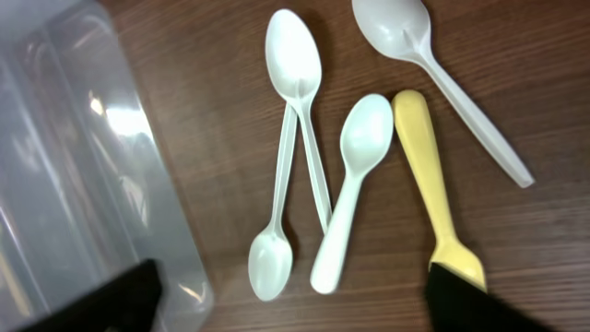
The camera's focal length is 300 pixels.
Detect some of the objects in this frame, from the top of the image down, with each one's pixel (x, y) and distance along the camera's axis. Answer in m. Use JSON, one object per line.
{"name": "white plastic spoon", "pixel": [401, 29], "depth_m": 0.190}
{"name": "white plastic spoon", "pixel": [294, 67], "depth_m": 0.213}
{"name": "yellow plastic spoon", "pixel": [413, 123], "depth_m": 0.189}
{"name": "white plastic spoon", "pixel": [367, 132], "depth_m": 0.206}
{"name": "clear plastic container", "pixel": [88, 194], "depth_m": 0.299}
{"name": "white plastic spoon", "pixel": [270, 254], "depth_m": 0.250}

